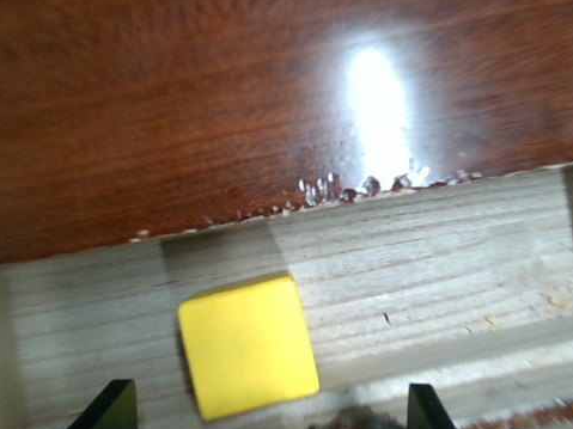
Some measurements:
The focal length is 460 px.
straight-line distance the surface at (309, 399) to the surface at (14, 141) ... 5.8 inches
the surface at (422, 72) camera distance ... 6.2 inches
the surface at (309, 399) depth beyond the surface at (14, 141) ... 1.7 inches
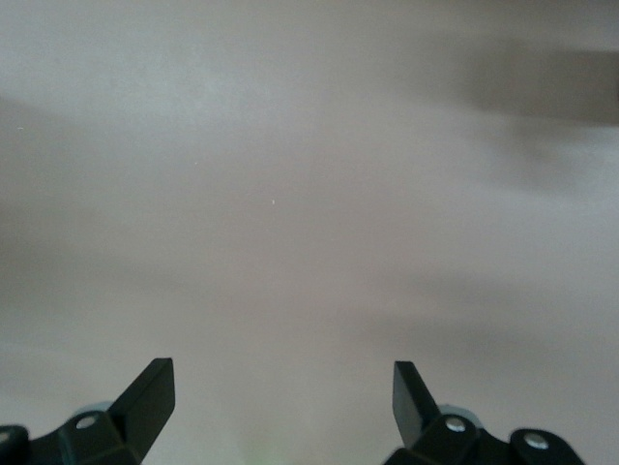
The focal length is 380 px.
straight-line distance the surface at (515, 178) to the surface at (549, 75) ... 5.8 inches
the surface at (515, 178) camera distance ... 21.3 inches
